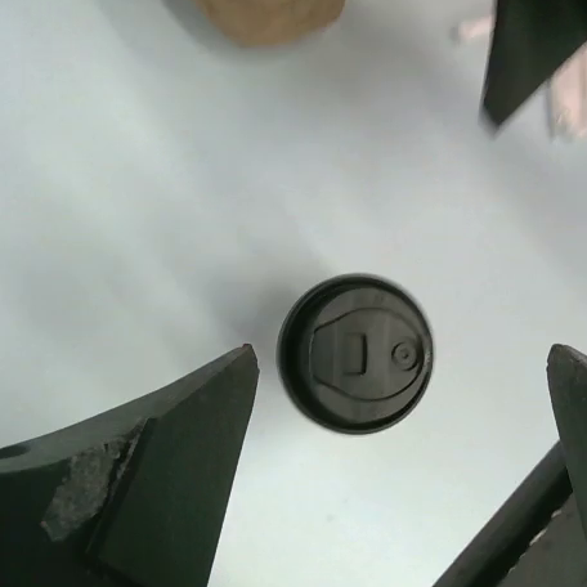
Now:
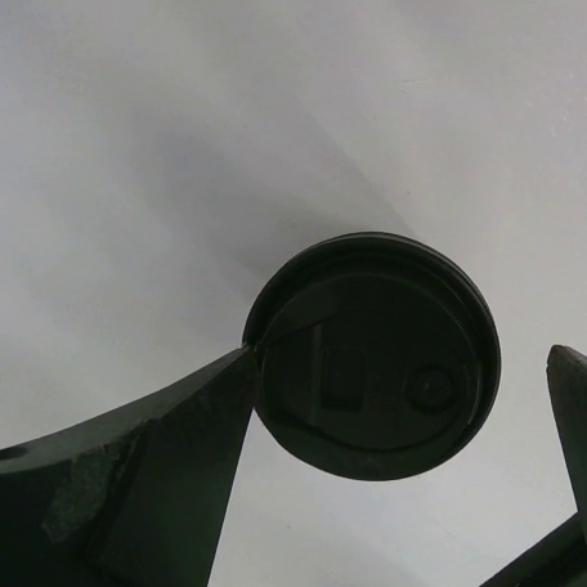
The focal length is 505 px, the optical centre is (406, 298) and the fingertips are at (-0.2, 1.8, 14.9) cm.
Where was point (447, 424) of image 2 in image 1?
[415, 376]
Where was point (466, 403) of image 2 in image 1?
[424, 362]
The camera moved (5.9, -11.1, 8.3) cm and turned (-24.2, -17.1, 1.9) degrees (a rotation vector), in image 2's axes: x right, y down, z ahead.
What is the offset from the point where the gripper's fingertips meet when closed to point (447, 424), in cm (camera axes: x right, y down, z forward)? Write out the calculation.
In image 1: (415, 376)
Lens distortion: small
With the camera's turn undone = (415, 376) rotated by (24.2, 17.1, -1.9) degrees = (575, 152)
Shift in y = 152 − 424 = -272 px
Pixels from centre = 152 − 298 = -146 px
Depth = (focal length × move down − pixels from centre × move ahead) ÷ shift = (505 × (-11.1) − (-146) × 8.3) ÷ (-272) = (-5605.5 − (-1211.8)) ÷ (-272) = -4393.7 ÷ (-272) = 16.2 cm
Right of the camera = (x − centre x) × depth ÷ focal length = (447 − 406) × 16.2 ÷ 505 = 1.3 cm
Down from the camera = (y − centre y) × depth ÷ focal length = (424 − 298) × 16.2 ÷ 505 = 4.0 cm
Offset = (right, down, depth) − fingertips = (1.3, 4.0, 16.2) − (-0.2, 1.8, 14.9) = (1.5, 2.2, 1.3) cm
Between the fingers? no
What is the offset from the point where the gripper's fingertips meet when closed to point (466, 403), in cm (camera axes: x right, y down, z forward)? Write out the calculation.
In image 1: (424, 362)
Lens distortion: small
With the camera's turn undone = (424, 362) rotated by (24.2, 17.1, -1.9) degrees = (586, 136)
Shift in y = 136 − 403 = -267 px
Pixels from centre = 136 − 298 = -162 px
Depth = (focal length × move down − pixels from centre × move ahead) ÷ shift = (505 × (-11.1) − (-162) × 8.3) ÷ (-267) = (-5605.5 − (-1344.6)) ÷ (-267) = -4260.9 ÷ (-267) = 16.0 cm
Right of the camera = (x − centre x) × depth ÷ focal length = (466 − 406) × 16.0 ÷ 505 = 1.9 cm
Down from the camera = (y − centre y) × depth ÷ focal length = (403 − 298) × 16.0 ÷ 505 = 3.3 cm
Offset = (right, down, depth) − fingertips = (1.9, 3.3, 16.0) − (-0.2, 1.8, 14.9) = (2.1, 1.5, 1.1) cm
Between the fingers? no
